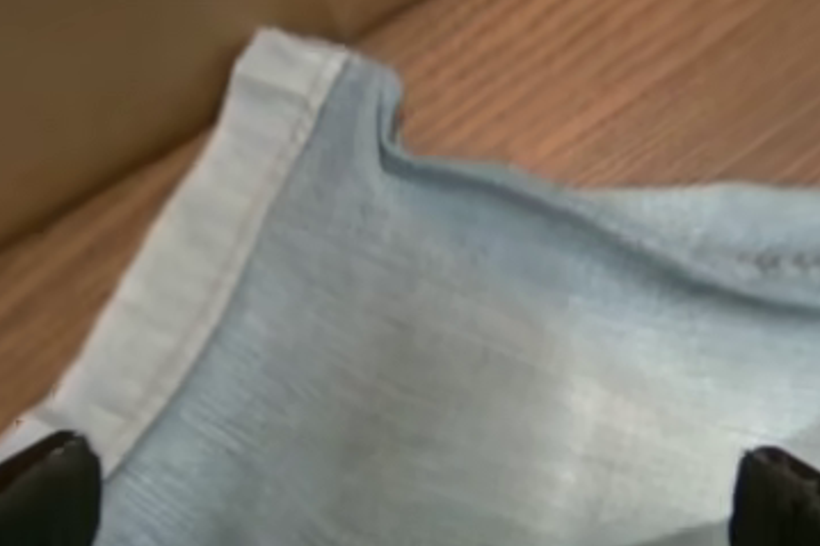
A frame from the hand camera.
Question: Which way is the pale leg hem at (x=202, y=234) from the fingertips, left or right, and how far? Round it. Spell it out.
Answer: three inches to the left

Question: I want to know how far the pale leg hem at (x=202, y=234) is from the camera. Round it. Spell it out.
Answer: ten inches

